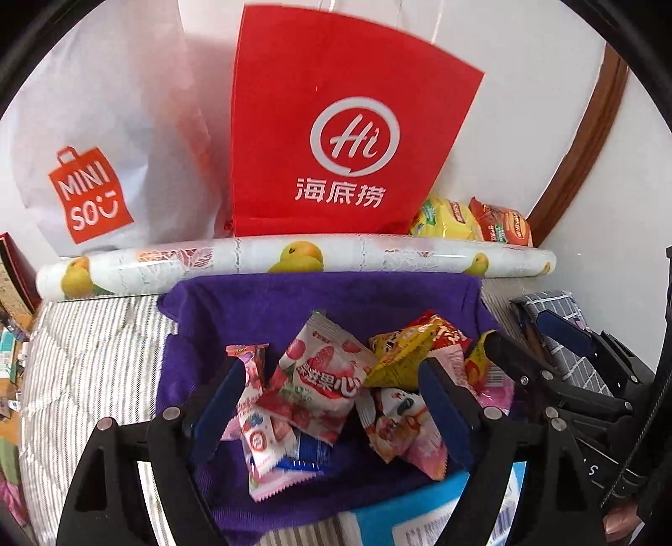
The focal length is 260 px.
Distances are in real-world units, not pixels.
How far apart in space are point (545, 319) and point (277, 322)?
236 mm

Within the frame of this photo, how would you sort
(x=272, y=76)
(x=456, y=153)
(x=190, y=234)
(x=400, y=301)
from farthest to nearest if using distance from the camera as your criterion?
(x=456, y=153), (x=400, y=301), (x=190, y=234), (x=272, y=76)

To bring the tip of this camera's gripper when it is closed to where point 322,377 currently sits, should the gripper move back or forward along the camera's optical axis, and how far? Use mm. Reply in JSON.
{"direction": "forward", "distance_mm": 25}

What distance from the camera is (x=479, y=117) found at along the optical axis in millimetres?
299

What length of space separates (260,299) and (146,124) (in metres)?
0.190

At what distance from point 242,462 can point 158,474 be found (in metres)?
0.142

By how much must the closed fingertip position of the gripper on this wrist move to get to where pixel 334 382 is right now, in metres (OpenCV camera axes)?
(0.002, 0.023, 0.026)

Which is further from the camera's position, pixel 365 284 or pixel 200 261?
pixel 365 284

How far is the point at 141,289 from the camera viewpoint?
206 mm

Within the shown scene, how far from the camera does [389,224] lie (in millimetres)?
304

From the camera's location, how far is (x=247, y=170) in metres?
0.214

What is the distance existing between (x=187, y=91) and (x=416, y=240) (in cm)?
29.1

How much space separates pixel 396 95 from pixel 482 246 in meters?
0.241

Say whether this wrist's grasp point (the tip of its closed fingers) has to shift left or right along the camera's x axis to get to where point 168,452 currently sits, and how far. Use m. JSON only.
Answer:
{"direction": "left", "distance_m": 0.045}

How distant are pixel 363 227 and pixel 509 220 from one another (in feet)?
1.179

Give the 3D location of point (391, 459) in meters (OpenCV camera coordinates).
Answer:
(0.043, 0.120, 0.153)

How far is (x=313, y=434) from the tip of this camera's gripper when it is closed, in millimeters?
60

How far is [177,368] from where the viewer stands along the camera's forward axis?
0.530 ft

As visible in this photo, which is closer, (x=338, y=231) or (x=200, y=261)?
(x=200, y=261)

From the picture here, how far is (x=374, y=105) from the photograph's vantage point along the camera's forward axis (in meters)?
0.179

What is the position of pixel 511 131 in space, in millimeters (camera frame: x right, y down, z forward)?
(332, -295, 320)

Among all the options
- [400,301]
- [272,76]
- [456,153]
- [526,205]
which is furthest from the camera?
[526,205]

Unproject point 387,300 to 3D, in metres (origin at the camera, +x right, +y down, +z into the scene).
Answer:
(0.061, 0.010, 0.279)

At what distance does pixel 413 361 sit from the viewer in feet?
0.580

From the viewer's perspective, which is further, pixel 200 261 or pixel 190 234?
pixel 190 234

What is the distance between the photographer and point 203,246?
214 mm

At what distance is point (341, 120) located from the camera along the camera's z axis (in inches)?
7.40
